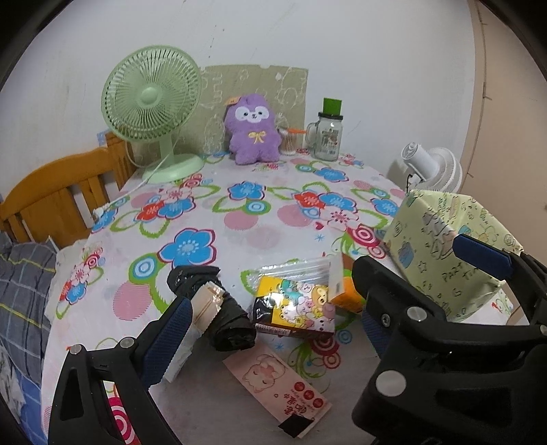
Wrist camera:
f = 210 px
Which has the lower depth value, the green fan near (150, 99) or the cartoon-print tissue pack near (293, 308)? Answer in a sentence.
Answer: Looking at the green fan near (150, 99) and the cartoon-print tissue pack near (293, 308), the camera sits closer to the cartoon-print tissue pack.
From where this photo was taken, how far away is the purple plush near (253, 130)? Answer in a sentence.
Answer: The purple plush near (253, 130) has a depth from the camera of 47.9cm.
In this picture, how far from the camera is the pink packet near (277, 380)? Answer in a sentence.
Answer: Looking through the camera, the pink packet near (277, 380) is about 14.1cm away.
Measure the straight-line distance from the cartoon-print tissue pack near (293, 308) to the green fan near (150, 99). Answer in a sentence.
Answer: The green fan near (150, 99) lies at a distance from the cartoon-print tissue pack near (293, 308) of about 42.0cm.
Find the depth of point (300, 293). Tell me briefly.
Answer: In camera coordinates, point (300, 293) has a depth of 18.8cm.
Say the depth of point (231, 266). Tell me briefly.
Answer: From the viewpoint of this photo, point (231, 266) is 24.8cm away.
